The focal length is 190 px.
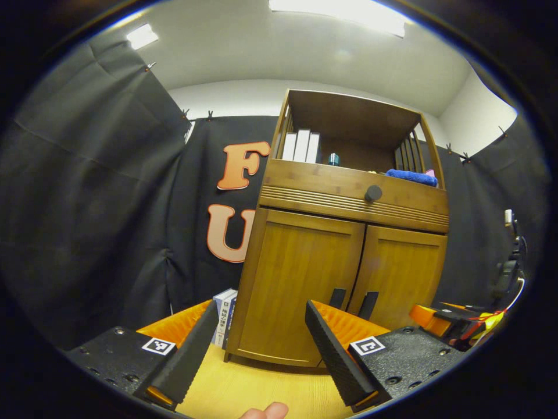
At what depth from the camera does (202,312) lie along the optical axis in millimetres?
118

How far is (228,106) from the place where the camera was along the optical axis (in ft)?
5.52

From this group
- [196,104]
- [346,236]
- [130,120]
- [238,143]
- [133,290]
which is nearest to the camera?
[346,236]

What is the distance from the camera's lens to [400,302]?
0.35m

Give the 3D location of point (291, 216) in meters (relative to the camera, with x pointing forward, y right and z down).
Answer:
(0.436, 0.030, 0.019)

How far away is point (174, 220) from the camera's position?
34.61 inches

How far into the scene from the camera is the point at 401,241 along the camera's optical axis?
0.39 m

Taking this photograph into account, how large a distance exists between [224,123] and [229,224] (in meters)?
0.75

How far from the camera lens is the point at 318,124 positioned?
0.79 meters

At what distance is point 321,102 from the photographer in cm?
64.7

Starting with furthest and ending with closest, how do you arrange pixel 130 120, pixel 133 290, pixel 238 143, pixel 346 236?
pixel 238 143 > pixel 133 290 > pixel 130 120 > pixel 346 236

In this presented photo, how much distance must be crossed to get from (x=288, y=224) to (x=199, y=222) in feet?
2.18

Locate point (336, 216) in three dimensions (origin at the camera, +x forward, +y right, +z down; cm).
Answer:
(43.0, 13.7, 1.9)

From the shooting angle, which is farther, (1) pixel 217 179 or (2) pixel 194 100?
(2) pixel 194 100

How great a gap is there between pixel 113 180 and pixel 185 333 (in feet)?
2.56

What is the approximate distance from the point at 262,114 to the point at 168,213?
2.862 ft

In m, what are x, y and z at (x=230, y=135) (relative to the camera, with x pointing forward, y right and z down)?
(1.002, -0.281, -0.499)

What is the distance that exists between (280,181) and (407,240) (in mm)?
368

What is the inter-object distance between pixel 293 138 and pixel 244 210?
44.5 cm

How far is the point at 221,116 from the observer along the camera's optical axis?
107.5 cm

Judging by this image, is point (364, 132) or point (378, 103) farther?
point (364, 132)

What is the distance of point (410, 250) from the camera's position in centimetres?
37.2

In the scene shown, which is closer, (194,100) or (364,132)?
(364,132)
